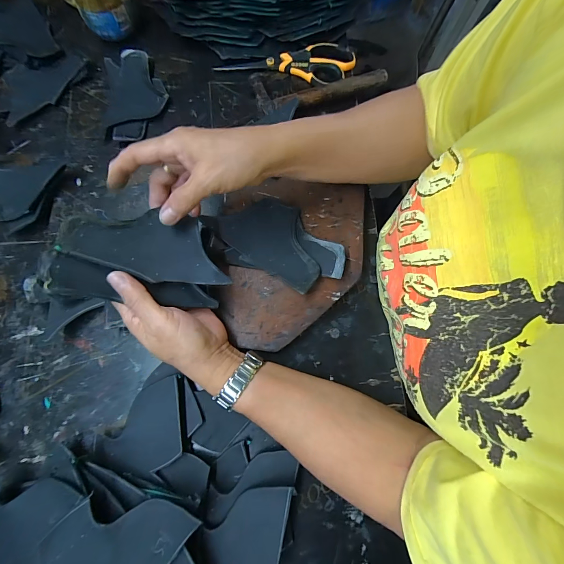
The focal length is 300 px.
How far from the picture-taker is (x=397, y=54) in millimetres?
1343

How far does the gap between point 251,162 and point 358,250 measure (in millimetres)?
156

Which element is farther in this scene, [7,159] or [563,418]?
[7,159]

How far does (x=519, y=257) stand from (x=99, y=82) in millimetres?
556

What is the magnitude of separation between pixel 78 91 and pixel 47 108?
49 millimetres

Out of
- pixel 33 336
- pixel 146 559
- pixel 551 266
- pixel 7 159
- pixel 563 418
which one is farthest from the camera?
pixel 7 159

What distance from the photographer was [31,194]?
0.371 meters

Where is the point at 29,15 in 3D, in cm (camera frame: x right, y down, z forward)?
(-38.6, -40.8, 45.6)

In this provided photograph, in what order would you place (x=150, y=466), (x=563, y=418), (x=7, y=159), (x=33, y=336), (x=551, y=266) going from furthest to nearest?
(x=7, y=159), (x=33, y=336), (x=150, y=466), (x=551, y=266), (x=563, y=418)

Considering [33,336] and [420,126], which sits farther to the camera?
[33,336]

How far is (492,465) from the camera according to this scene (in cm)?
17.1

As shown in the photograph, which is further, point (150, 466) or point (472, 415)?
point (150, 466)

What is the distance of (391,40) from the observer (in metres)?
1.353

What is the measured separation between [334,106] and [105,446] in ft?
1.612

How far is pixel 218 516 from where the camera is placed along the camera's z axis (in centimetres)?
27.4

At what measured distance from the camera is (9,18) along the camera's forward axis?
1.476ft

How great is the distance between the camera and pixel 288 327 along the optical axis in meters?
0.320

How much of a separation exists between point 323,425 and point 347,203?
24.6cm

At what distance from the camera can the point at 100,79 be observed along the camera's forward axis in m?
0.437

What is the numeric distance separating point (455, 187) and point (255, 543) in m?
0.335

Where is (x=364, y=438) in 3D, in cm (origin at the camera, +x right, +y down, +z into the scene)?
(6.9, 13.0, 24.9)

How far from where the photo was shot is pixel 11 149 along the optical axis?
1.322ft

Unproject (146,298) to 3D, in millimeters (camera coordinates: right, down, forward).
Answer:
(-115, 14, 255)
